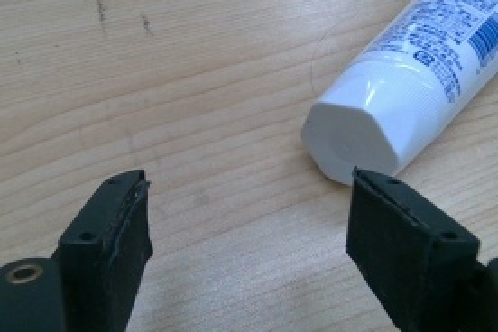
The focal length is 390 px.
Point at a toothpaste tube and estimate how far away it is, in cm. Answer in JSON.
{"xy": [432, 60], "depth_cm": 12.9}
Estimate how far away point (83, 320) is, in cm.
7.1
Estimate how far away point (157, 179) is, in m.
0.153
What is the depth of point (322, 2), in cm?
20.2
